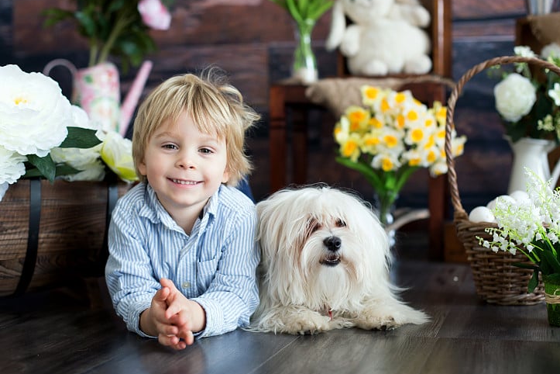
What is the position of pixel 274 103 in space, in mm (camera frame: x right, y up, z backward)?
(-18, 282, -2428)

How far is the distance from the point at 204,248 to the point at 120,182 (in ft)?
1.23

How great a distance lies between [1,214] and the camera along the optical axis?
4.82 ft

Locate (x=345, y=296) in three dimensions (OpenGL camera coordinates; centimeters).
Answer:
(13, -21, -141)

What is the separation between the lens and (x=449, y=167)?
5.43 feet

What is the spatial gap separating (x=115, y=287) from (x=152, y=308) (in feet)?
0.66

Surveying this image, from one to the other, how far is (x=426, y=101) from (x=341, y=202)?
3.36 feet

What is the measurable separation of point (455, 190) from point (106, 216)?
32.1 inches

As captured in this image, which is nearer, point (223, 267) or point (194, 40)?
point (223, 267)

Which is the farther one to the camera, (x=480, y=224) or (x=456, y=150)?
(x=456, y=150)

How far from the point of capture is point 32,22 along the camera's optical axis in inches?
129

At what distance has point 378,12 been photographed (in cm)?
250

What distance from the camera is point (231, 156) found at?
1.48m

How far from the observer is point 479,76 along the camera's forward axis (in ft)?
9.10

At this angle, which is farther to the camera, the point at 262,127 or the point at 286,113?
the point at 262,127

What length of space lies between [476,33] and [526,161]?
83 cm

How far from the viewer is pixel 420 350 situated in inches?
49.7

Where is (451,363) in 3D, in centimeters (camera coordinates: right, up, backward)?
(28, -29, -118)

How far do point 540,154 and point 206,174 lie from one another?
119 centimetres

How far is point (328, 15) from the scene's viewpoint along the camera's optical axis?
294cm

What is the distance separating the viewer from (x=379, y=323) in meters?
1.39

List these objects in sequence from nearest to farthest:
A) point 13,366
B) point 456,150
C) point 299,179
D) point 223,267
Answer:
point 13,366
point 223,267
point 456,150
point 299,179

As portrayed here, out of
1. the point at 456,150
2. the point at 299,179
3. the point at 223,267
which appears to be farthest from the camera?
the point at 299,179
